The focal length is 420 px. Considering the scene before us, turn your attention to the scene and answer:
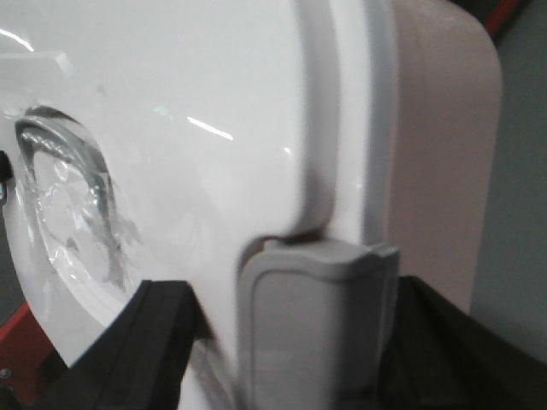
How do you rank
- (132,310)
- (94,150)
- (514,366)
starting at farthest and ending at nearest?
(94,150), (132,310), (514,366)

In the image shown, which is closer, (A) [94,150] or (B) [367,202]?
(B) [367,202]

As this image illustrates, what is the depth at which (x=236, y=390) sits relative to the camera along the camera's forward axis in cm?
10.2

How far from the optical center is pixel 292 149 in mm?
84

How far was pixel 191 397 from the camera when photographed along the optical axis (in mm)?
135

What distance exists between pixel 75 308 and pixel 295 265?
0.742 feet

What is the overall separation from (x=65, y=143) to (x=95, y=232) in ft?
0.118

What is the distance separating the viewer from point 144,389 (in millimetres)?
71

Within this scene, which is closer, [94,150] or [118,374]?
[118,374]

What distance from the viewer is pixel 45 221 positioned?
22.9 centimetres

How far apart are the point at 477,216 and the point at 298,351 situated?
0.080 m

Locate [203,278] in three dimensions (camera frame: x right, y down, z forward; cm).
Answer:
(-1.8, 2.3, 10.9)

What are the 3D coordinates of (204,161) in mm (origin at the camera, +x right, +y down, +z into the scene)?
(-16, -7, 100)

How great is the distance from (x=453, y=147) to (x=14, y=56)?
159 millimetres

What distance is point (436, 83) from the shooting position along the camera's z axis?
9.6 cm

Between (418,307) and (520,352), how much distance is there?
22 millimetres

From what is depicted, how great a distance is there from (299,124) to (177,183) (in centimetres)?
4.3

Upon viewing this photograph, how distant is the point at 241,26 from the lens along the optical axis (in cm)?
8.5

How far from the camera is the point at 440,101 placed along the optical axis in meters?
0.100

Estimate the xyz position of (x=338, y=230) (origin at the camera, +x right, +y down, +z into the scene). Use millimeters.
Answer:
(14, 8, 89)

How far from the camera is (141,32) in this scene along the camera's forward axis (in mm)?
104

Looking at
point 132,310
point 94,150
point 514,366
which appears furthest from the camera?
point 94,150

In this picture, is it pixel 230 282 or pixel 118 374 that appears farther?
pixel 230 282
